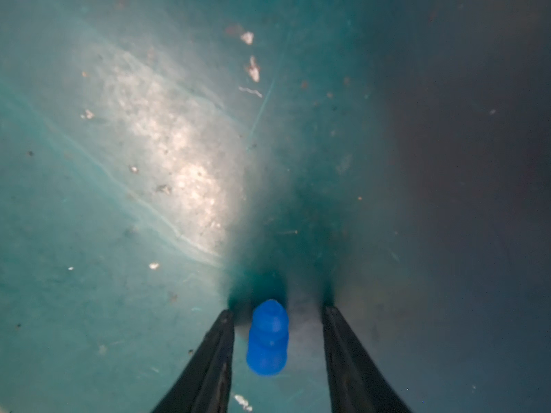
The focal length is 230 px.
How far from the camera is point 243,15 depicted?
6.4 cm

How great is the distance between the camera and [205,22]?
0.211ft

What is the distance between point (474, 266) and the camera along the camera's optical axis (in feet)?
0.287

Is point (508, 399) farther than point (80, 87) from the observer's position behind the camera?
Yes

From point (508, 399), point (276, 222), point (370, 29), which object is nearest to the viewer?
point (370, 29)

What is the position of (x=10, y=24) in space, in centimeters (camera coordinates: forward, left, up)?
(6.7, 8.1, 5.1)

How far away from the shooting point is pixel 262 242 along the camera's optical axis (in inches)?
3.46

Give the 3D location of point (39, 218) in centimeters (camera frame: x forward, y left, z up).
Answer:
(8.8, 9.0, -0.4)

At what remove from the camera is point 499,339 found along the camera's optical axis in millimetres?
98

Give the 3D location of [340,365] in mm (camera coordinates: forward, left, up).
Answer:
(73, -20, -44)

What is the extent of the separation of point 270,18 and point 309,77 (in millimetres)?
19

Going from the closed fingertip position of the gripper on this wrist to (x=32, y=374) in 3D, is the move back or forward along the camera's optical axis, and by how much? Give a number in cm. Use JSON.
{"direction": "forward", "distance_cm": 2.0}

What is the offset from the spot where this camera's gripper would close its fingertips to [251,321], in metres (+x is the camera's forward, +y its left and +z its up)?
(0.003, 0.010, 0.000)

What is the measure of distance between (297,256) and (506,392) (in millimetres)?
112

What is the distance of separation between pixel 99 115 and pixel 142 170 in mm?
21

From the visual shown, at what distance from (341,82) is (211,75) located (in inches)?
1.56

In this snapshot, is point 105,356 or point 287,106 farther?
point 105,356

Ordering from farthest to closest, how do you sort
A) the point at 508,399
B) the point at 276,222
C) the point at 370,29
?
the point at 508,399
the point at 276,222
the point at 370,29

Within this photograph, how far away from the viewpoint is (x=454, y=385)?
0.354 feet

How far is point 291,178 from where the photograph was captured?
0.079m

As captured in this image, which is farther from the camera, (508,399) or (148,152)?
(508,399)

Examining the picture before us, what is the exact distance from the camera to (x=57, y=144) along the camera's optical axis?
3.08 inches

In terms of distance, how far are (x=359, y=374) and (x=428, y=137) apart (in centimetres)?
6.7

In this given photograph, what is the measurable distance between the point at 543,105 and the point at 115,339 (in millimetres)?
179

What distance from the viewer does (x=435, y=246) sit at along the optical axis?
85mm

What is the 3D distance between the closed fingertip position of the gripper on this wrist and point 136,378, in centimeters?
7.6

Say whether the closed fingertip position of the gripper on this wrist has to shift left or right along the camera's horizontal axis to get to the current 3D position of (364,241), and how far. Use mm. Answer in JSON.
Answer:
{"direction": "right", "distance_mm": 33}
